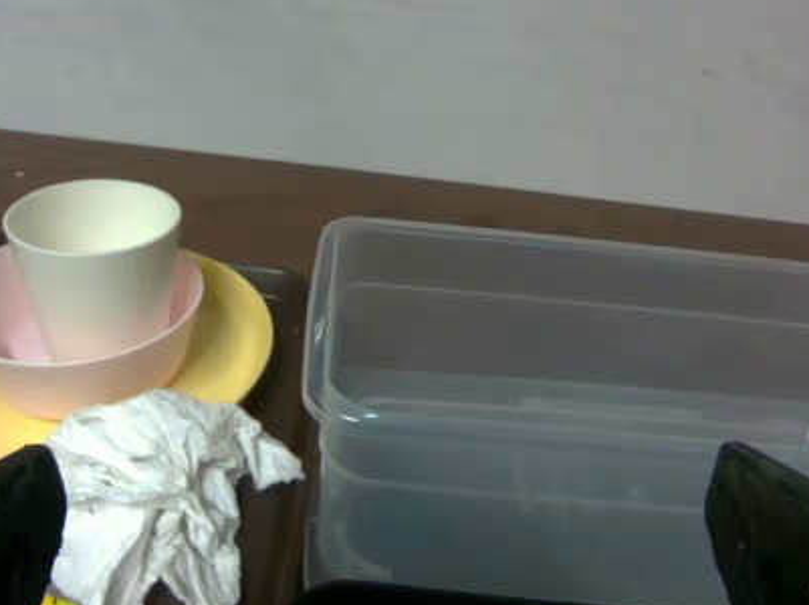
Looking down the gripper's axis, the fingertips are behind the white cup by 0.23m.
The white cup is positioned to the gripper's left.
